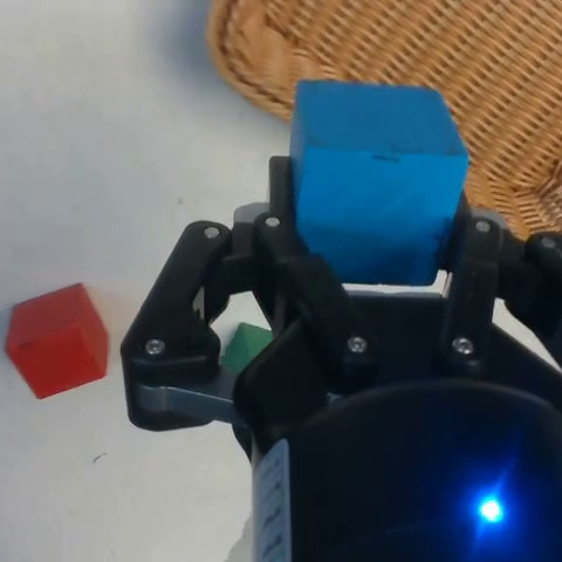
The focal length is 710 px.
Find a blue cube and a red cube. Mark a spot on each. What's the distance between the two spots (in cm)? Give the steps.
Blue cube: pixel (379, 196), depth ≈ 18.2 cm
Red cube: pixel (56, 338), depth ≈ 46.0 cm
Gap in the image plane ≈ 17.5 cm
Depth gap = 46.0 - 18.2 = 27.8 cm
Distance = √(gap in the image plane² + depth gap²) = √(17.5² + 27.8²) = 32.8 cm
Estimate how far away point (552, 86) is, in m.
0.462
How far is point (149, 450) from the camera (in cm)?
60.3
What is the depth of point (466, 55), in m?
0.440
